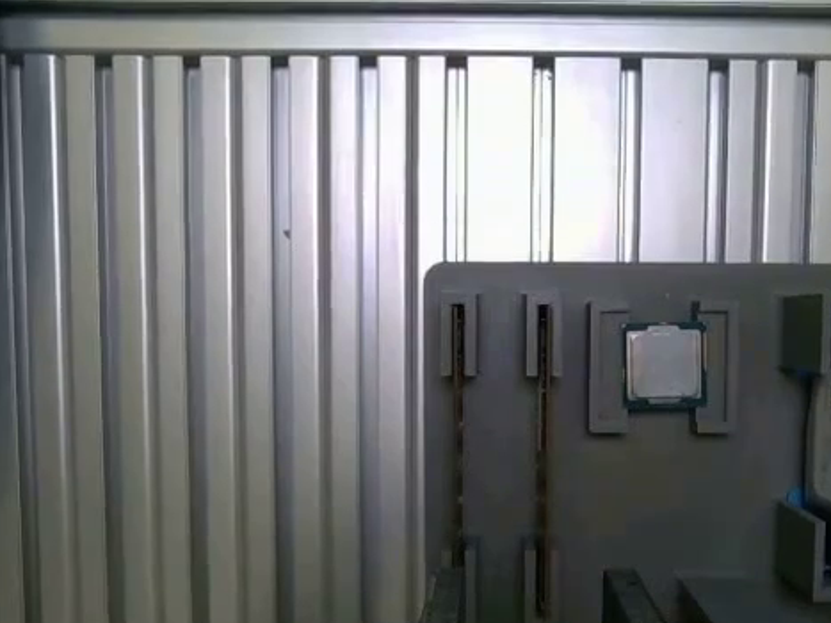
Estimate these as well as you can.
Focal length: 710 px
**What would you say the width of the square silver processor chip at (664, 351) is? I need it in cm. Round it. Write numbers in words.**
Three centimetres

